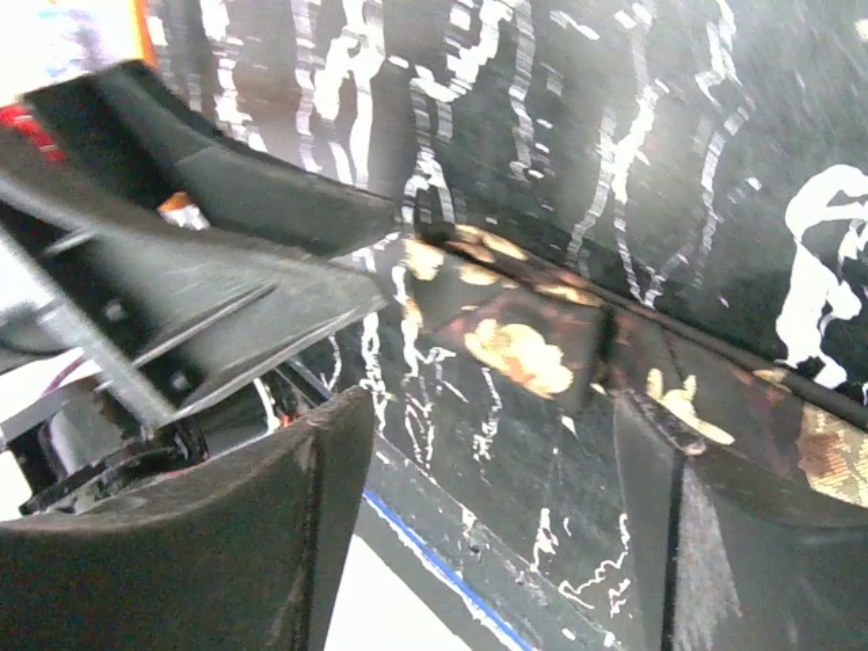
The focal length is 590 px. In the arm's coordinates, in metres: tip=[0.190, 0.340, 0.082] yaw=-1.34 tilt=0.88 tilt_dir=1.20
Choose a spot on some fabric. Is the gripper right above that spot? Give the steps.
Fabric: at (502, 305)
Where the gripper would land: (599, 345)
Offset right in the image ~ -0.036 m
Offset up in the image ~ 0.005 m
Image right, in the arm's axes = (cos(yaw), sin(yaw)) = (cos(-1.34), sin(-1.34)) = (0.229, -0.973)
Image up, in the arm's axes = (-sin(yaw), cos(yaw)) = (0.973, 0.229)
Move = offset right * image right + offset up * image up = -0.036 * (0.229, -0.973) + 0.005 * (0.973, 0.229) = (-0.003, 0.036) m
New position = tip + move = (0.190, 0.340) + (-0.003, 0.036) = (0.187, 0.376) m
Distance to move = sqrt((-0.003)**2 + 0.036**2) = 0.036 m
Lined up (within 0.02 m)? 0.036 >= 0.02, so no
